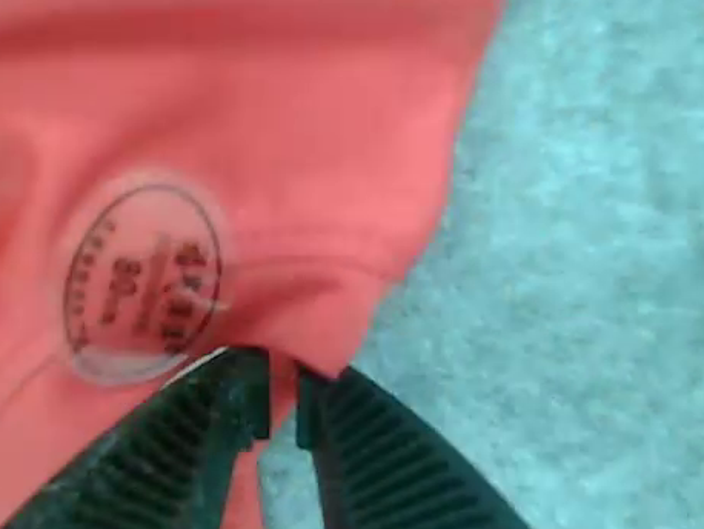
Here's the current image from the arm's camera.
What's the depth of the spot at <19, 145> in this frame?
Options: 0.115 meters | 0.075 meters
Answer: 0.115 meters
Tell me the distance from the camera to the spot at <174, 111>.
Options: 0.071 meters | 0.044 meters | 0.115 meters
Answer: 0.115 meters
Say the depth of the spot at <29, 39>.
Options: 0.056 meters | 0.204 meters | 0.390 meters | 0.106 meters
Answer: 0.106 meters
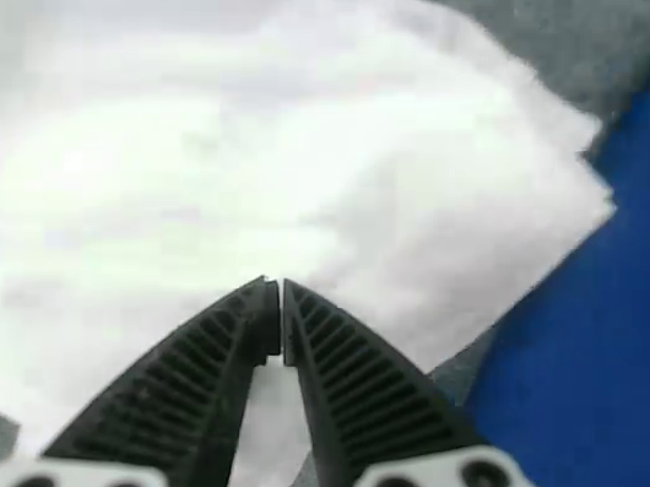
What's the depth of the spot at <142, 399> in this frame?
Options: 0.157 meters | 0.268 meters | 0.093 meters
Answer: 0.093 meters
Tell me the distance from the camera to the spot at <351, 146>.
Options: 0.079 meters | 0.269 meters | 0.494 meters | 0.146 meters
Answer: 0.146 meters
Say the depth of the spot at <58, 169>.
Options: 0.407 meters | 0.247 meters | 0.150 meters
Answer: 0.150 meters
